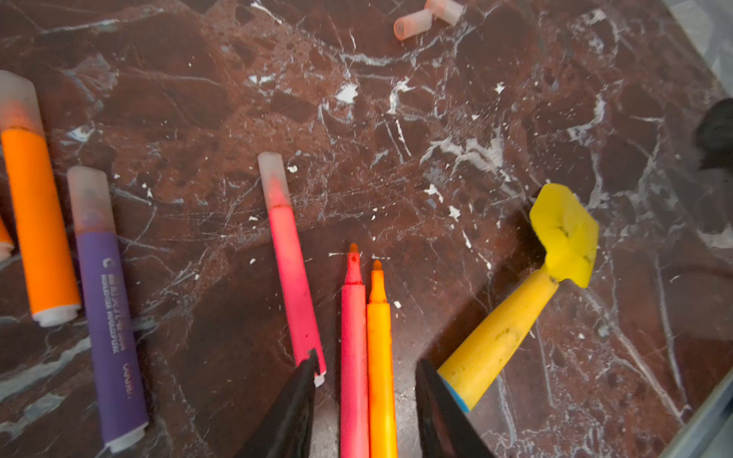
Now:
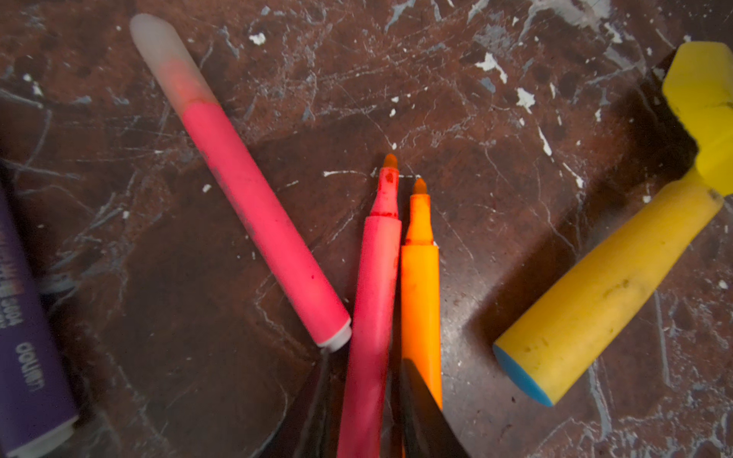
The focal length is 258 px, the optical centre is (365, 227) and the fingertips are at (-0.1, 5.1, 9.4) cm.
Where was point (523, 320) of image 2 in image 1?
[453, 355]
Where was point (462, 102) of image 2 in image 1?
[416, 212]
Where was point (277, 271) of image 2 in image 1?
[294, 319]
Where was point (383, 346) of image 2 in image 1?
[361, 372]
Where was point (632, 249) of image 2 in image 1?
[512, 310]
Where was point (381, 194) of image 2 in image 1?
[350, 269]
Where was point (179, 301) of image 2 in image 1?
[226, 338]
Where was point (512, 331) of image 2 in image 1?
[446, 363]
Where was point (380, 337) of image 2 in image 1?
[358, 366]
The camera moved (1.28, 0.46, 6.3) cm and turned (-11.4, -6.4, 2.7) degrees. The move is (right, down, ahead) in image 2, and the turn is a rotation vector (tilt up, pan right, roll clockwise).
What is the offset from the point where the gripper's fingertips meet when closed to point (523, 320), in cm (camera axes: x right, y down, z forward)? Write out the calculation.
Same point in image 1: (453, 355)
Lens distortion: small
Corrected for the turn = (453, 355) rotated by (11.4, 6.4, -2.7) degrees = (483, 296)
Shift in x = 483 - 523 = -40 px
Pixels from centre = 483 - 365 = 118 px
Depth = (focal length * move right - pixels from centre * move ahead) / shift = (258 * 1.28 - 118 * 6.3) / (-40) = (330.24 - 743.4) / (-40) = -413.16 / (-40) = 10.3 cm
Right of the camera ~ 6.3 cm
Down from the camera ~ 3.5 cm
Offset = (right, down, depth) - fingertips = (6.3, 3.5, 10.3) - (-0.1, 5.1, 9.4) = (6.4, -1.6, 0.9) cm
Between the fingers? no
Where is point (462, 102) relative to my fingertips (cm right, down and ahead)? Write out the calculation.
Same point in image 1: (416, 212)
Lens distortion: small, but non-square pixels can throw off triangulation
Depth ~ 12.2 cm
Right of the camera ~ 4.6 cm
Down from the camera ~ -5.6 cm
Offset = (right, down, depth) - fingertips = (4.6, -5.6, 12.2) - (-0.1, 5.1, 9.4) = (4.7, -10.7, 2.8) cm
Between the fingers? no
